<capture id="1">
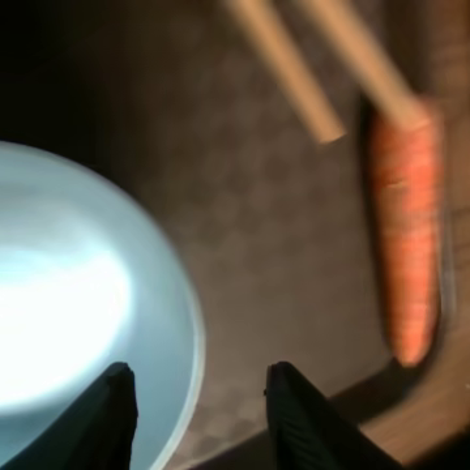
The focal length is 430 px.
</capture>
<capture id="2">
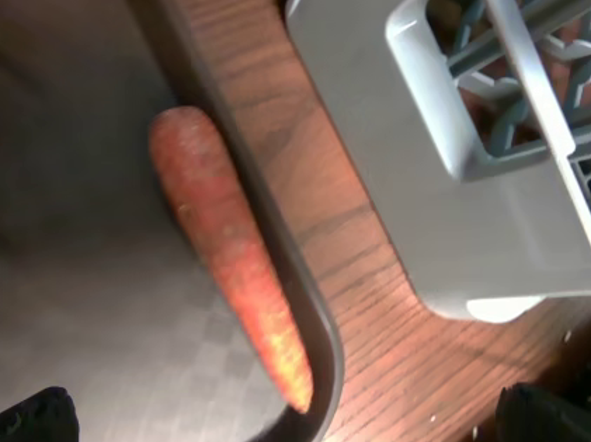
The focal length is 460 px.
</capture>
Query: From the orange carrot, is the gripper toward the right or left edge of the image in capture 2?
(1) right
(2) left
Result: 1
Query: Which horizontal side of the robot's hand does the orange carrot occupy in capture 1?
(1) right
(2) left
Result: 1
